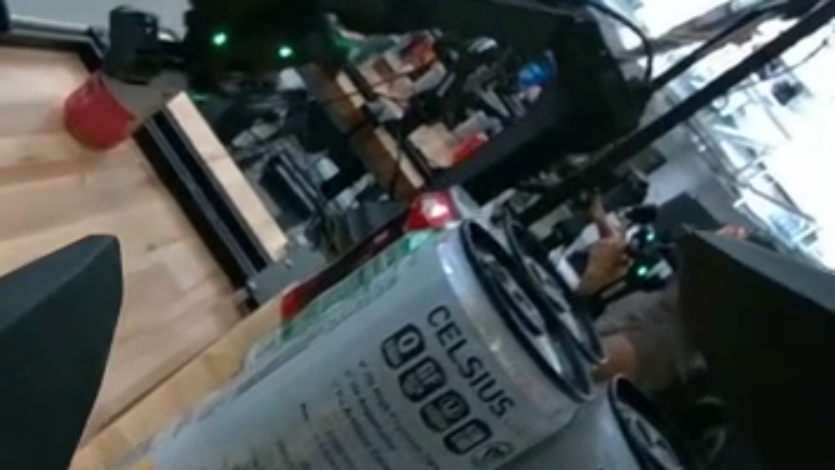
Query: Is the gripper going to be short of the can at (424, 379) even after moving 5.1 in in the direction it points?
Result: No.
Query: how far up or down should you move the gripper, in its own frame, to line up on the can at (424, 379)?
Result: Down by 2.4 in.
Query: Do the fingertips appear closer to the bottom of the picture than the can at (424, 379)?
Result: No.
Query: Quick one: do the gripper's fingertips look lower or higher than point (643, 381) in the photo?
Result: Higher.
